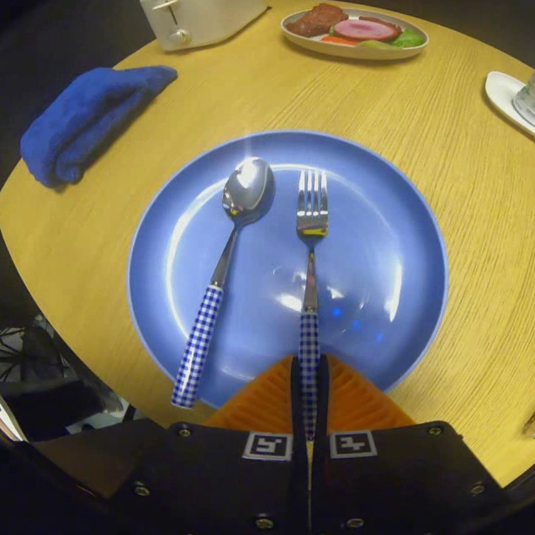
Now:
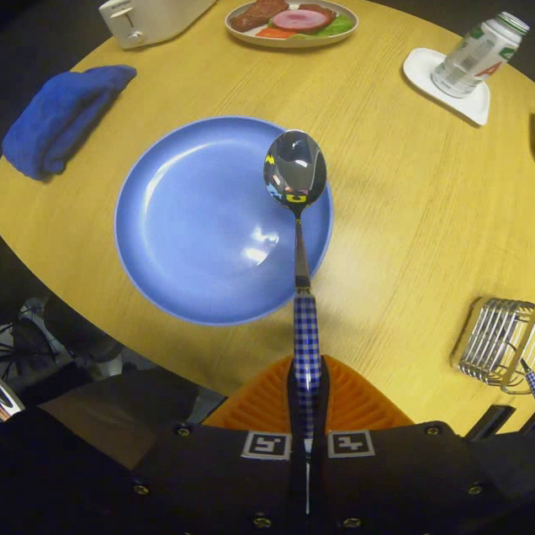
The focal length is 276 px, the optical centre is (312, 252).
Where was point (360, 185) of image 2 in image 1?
[460, 232]
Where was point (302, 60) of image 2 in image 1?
[374, 73]
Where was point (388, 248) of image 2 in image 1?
[489, 314]
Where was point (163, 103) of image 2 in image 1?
[209, 111]
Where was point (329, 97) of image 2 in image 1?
[413, 117]
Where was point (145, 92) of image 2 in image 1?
[186, 97]
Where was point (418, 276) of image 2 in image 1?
[516, 347]
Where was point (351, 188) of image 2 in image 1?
[449, 234]
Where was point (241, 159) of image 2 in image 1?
[309, 184]
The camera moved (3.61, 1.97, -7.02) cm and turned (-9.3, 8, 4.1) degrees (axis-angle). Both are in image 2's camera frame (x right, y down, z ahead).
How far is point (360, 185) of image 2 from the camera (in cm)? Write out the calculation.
Match in image 1: (460, 232)
Lens distortion: too large to triangulate
Depth by eye ≈ 27.3 cm
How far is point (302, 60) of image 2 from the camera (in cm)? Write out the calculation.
Match in image 1: (374, 73)
Lens distortion: too large to triangulate
Depth by eye ≈ 28.6 cm
